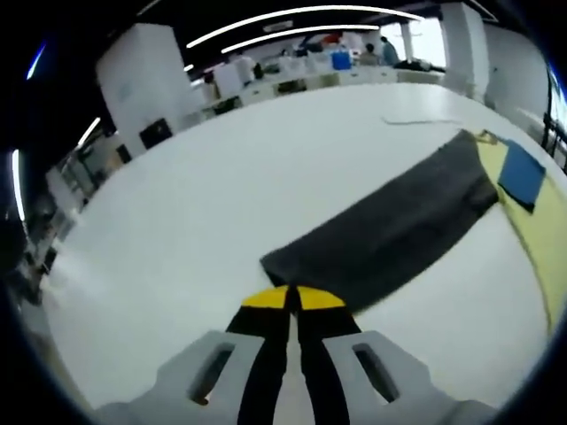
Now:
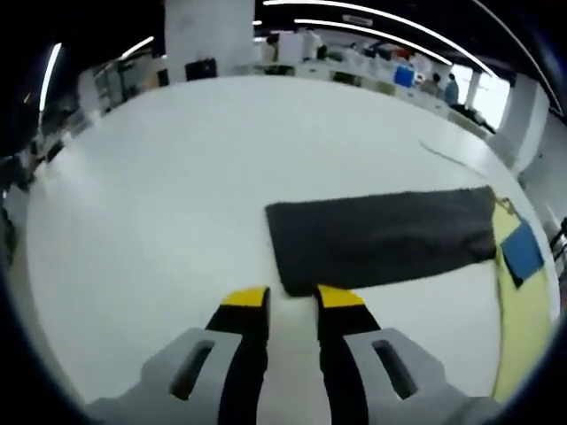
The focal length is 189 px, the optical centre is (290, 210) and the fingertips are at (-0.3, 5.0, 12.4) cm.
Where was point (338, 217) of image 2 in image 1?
[331, 243]
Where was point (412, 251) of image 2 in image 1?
[418, 239]
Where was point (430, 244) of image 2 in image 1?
[430, 225]
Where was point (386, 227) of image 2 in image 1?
[383, 230]
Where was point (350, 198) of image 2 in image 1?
[333, 218]
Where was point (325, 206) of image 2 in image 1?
[312, 238]
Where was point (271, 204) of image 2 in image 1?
[265, 256]
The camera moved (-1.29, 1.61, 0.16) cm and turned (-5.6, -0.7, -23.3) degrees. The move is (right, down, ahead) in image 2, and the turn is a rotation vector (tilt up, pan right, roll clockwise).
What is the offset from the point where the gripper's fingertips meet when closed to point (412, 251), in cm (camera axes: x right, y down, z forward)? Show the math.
In image 1: (418, 239)
Lens distortion: too large to triangulate
Depth by eye ≈ 15.0 cm
Right of the camera ≈ 11.6 cm
Down from the camera ≈ 3.9 cm
From the fingertips = (right, down, depth) − fingertips = (11.6, 3.9, 15.0) − (-0.3, 5.0, 12.4) = (11.9, -1.1, 2.6) cm
Between the fingers? no
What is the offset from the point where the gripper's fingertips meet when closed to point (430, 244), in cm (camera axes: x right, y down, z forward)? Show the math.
In image 1: (430, 225)
Lens distortion: too large to triangulate
Depth by eye ≈ 15.1 cm
Right of the camera ≈ 14.1 cm
Down from the camera ≈ 3.5 cm
From the fingertips = (right, down, depth) − fingertips = (14.1, 3.5, 15.1) − (-0.3, 5.0, 12.4) = (14.4, -1.5, 2.7) cm
Between the fingers? no
